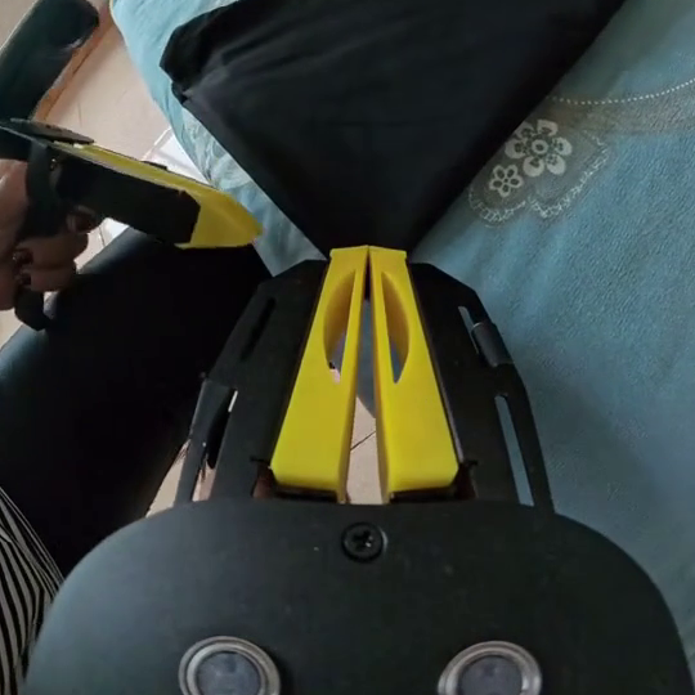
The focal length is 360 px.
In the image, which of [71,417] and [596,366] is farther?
[71,417]

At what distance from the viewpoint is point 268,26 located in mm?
231

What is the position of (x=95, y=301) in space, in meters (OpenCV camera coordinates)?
(-0.203, -0.027, 0.252)

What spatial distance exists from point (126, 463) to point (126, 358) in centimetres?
9.4

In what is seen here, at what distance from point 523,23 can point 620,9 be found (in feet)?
0.303

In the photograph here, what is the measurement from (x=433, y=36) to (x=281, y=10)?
155 millimetres

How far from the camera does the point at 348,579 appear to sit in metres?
0.049

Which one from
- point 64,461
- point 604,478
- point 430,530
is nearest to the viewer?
point 430,530

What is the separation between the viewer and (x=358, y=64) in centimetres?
20.6

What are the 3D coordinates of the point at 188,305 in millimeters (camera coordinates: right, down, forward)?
(-127, -29, 273)

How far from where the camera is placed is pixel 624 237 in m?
0.156

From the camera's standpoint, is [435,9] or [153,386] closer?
[435,9]

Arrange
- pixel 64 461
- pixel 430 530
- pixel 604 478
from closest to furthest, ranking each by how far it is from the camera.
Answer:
1. pixel 430 530
2. pixel 604 478
3. pixel 64 461

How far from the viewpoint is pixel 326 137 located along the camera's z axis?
0.218 meters

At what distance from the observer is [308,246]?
0.229 metres

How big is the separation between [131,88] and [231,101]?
81.96 inches

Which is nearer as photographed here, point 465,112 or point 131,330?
point 465,112

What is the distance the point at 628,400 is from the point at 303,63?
0.317 m

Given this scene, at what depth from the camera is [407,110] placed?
0.197 metres

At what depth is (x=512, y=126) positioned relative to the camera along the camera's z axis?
17.8 cm

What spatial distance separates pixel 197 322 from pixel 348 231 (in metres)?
0.146

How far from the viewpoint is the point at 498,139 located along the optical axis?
0.592 ft

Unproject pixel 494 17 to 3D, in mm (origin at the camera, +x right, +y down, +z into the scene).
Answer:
(103, -222, 165)
